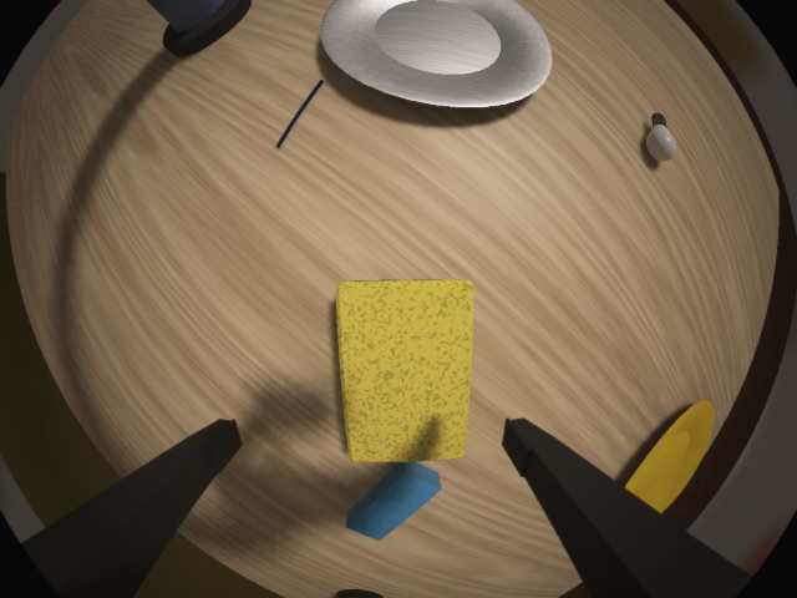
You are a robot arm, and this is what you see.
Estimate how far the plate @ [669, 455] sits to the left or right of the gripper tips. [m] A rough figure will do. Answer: 0.31 m to the right.
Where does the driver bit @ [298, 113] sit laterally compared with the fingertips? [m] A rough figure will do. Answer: 0.05 m to the left.
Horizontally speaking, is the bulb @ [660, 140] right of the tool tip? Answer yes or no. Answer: Yes.
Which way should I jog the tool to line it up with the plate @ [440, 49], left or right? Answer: Right.
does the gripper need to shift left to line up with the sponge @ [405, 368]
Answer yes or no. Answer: No.
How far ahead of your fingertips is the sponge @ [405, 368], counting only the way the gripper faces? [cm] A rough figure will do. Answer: About 5 cm.
